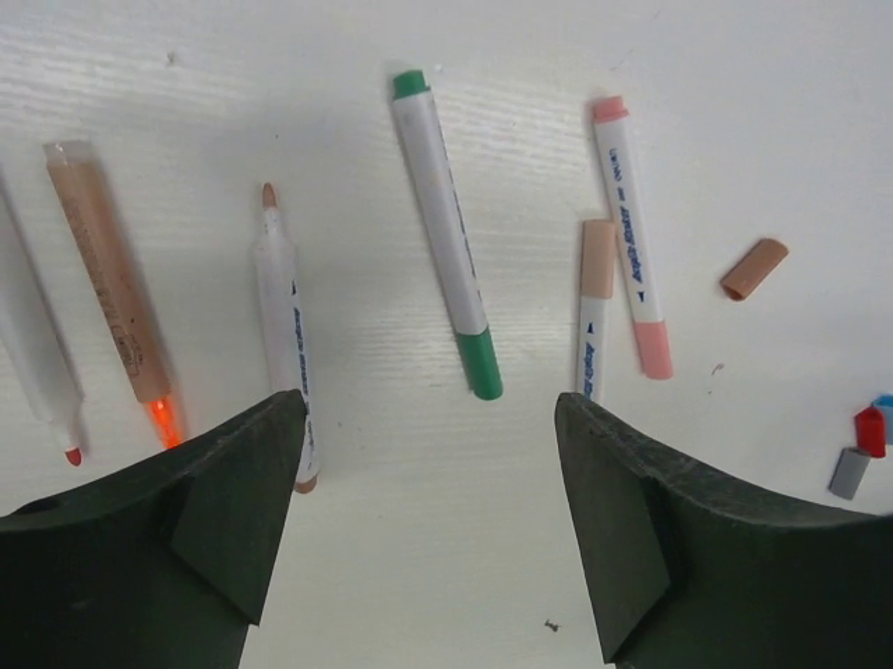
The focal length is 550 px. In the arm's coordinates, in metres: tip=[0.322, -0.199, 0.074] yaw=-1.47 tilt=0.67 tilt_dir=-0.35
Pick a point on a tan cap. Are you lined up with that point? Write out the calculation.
Tan cap: at (600, 233)
Going straight down, the gripper lands at: (382, 341)
Gap right in the picture ≈ 0.087 m
Gap up in the picture ≈ 0.037 m
Picture right, in the arm's axes = (cos(yaw), sin(yaw)) = (cos(-1.47), sin(-1.47)) = (0.101, -0.995)
Picture up, in the arm's axes = (-sin(yaw), cos(yaw)) = (0.995, 0.101)
Move = gap right × picture right + gap up × picture up = 0.087 × (0.101, -0.995) + 0.037 × (0.995, 0.101) = (0.046, -0.083) m
New position = tip + move = (0.322, -0.199) + (0.046, -0.083) = (0.368, -0.282) m
Distance to move = √(0.046² + (-0.083)²) = 0.095 m
Lined up (within 0.02 m)? 0.095 ≥ 0.02, so no
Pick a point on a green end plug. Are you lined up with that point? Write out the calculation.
Green end plug: at (476, 347)
Going straight down, the gripper lands at: (382, 341)
Gap right in the picture ≈ 0.036 m
Gap up in the picture ≈ -0.005 m
Picture right, in the arm's axes = (cos(yaw), sin(yaw)) = (cos(-1.47), sin(-1.47)) = (0.101, -0.995)
Picture up, in the arm's axes = (-sin(yaw), cos(yaw)) = (0.995, 0.101)
Move = gap right × picture right + gap up × picture up = 0.036 × (0.101, -0.995) + (-0.005) × (0.995, 0.101) = (-0.001, -0.036) m
New position = tip + move = (0.322, -0.199) + (-0.001, -0.036) = (0.321, -0.235) m
Distance to move = √((-0.001)² + (-0.036)²) = 0.036 m
Lined up (within 0.02 m)? 0.036 ≥ 0.02, so no
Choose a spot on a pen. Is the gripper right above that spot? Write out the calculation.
Pen: at (73, 166)
Going straight down, the gripper lands at: (382, 341)
Gap right in the picture ≈ -0.088 m
Gap up in the picture ≈ 0.064 m
Picture right, in the arm's axes = (cos(yaw), sin(yaw)) = (cos(-1.47), sin(-1.47)) = (0.101, -0.995)
Picture up, in the arm's axes = (-sin(yaw), cos(yaw)) = (0.995, 0.101)
Move = gap right × picture right + gap up × picture up = -0.088 × (0.101, -0.995) + 0.064 × (0.995, 0.101) = (0.055, 0.094) m
New position = tip + move = (0.322, -0.199) + (0.055, 0.094) = (0.377, -0.105) m
Distance to move = √(0.055² + 0.094²) = 0.109 m
Lined up (within 0.02 m)? 0.109 ≥ 0.02, so no
